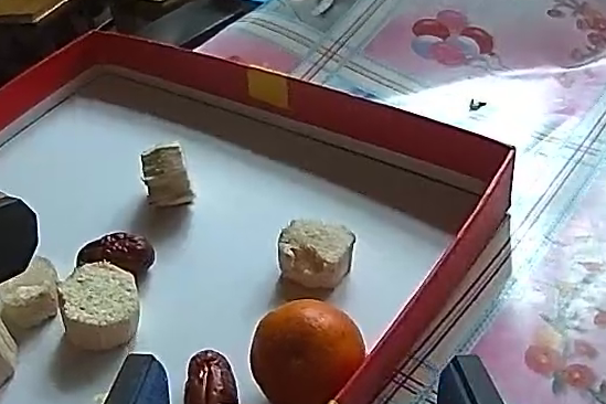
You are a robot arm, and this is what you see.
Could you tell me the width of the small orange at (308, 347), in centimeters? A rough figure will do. I'd estimate 3 cm.
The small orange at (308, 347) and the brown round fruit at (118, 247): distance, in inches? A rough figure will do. Looks like 4 in.
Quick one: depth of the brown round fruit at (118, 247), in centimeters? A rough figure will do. The camera is 25 cm from the brown round fruit at (118, 247).
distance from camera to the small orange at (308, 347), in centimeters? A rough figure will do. 19 cm from the camera.
